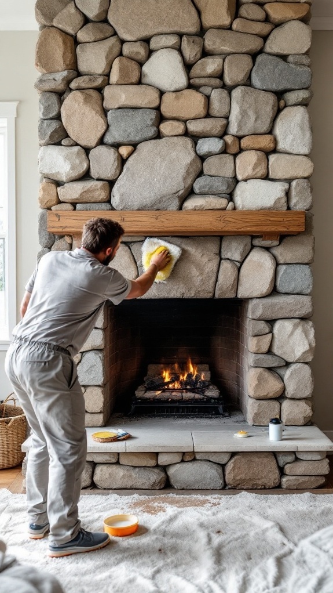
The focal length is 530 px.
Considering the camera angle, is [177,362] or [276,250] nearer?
[276,250]

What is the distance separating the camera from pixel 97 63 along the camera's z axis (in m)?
3.20

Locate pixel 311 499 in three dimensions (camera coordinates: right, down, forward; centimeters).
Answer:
(78, 109, 287)

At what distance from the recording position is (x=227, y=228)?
309cm

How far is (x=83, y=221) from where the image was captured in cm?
310

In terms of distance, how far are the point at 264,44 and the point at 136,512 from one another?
2.75 meters

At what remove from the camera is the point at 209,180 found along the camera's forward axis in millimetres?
3187

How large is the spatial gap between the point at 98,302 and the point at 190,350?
174 centimetres

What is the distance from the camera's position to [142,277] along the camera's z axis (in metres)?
2.66

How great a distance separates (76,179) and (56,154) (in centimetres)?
19

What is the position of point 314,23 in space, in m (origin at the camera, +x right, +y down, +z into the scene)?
(1.01, -1.86, 3.64)

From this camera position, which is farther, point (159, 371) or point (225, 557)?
point (159, 371)

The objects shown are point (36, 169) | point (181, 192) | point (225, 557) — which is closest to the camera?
point (225, 557)

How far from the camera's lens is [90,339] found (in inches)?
128

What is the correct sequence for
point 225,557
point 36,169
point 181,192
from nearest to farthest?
point 225,557, point 181,192, point 36,169

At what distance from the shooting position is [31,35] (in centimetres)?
383

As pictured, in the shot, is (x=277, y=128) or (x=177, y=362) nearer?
(x=277, y=128)

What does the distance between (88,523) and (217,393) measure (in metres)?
1.34

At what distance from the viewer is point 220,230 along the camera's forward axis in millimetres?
3094

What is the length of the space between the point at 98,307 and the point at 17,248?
164cm

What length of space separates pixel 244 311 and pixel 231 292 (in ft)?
0.90

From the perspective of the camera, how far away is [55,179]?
323cm

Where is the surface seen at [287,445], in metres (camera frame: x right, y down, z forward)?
(0.67, 0.83, 2.97)
